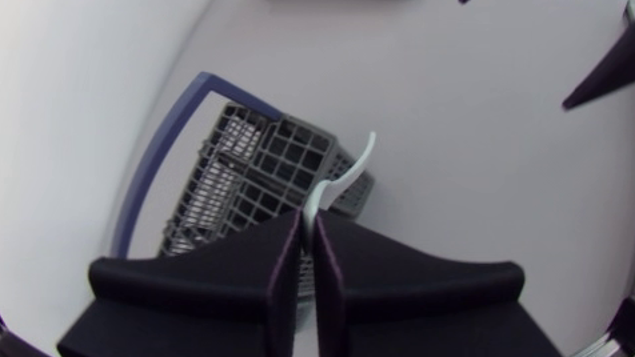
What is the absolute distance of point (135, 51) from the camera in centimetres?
55.1

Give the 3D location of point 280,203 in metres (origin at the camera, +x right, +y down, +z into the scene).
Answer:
(-0.030, 0.021, 0.249)

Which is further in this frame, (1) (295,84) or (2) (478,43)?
(1) (295,84)

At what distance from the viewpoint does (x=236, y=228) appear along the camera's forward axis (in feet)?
0.85

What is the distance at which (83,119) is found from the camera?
1.630ft

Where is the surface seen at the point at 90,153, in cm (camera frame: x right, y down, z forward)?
(-50.1, -3.7, 53.1)

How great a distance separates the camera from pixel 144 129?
2.018ft

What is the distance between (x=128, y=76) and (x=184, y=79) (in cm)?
14.1

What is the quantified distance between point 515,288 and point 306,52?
1.511ft

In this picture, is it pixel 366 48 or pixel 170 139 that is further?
pixel 366 48

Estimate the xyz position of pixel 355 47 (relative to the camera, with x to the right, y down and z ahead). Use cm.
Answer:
(5.7, -18.8, 40.5)

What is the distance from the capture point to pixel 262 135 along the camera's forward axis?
0.905 feet

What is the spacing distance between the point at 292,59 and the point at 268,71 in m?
0.05

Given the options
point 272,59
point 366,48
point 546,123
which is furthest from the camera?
point 272,59

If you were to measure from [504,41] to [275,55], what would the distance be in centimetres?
35.9

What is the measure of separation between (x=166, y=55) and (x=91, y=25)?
21.0cm

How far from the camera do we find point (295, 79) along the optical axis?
0.44 meters

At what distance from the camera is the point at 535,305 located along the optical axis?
225 millimetres

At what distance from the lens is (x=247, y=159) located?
0.905ft

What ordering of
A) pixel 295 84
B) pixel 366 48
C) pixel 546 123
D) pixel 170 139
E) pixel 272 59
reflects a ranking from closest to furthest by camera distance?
pixel 170 139, pixel 546 123, pixel 366 48, pixel 295 84, pixel 272 59

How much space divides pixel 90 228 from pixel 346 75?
2.165 ft

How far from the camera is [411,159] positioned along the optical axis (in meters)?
0.33

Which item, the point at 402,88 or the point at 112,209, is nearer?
the point at 402,88
